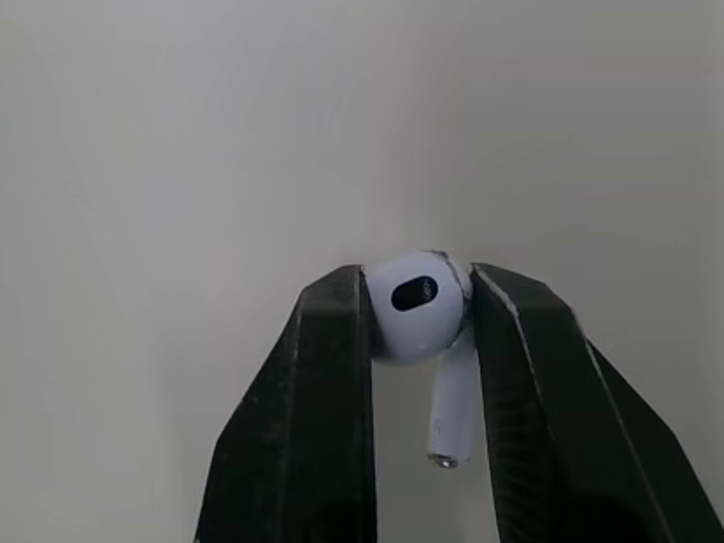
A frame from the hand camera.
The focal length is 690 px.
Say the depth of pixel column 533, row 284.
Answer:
around 8.8 cm
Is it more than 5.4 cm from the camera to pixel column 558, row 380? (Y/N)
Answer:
Y
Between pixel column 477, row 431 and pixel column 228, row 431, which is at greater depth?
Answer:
pixel column 477, row 431
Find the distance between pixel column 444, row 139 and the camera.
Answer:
around 10.2 cm
